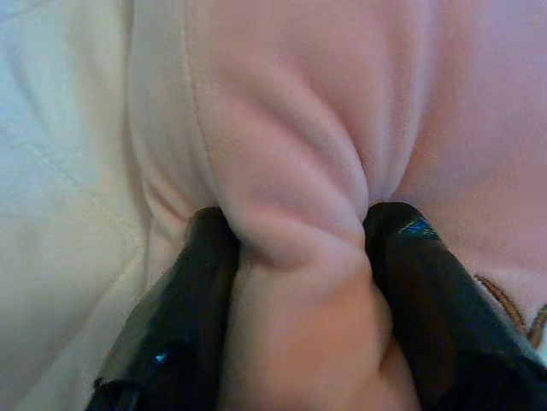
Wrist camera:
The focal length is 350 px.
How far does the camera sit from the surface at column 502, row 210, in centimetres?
Maybe 8.8 cm.
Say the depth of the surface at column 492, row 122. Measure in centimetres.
It's 8.0 cm away.
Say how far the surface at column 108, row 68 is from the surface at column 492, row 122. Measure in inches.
I get 4.6 in.
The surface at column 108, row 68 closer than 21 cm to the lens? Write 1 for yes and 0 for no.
1
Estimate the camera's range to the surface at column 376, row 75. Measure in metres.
About 0.071 m from the camera.
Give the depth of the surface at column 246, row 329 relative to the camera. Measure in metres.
The depth is 0.067 m.
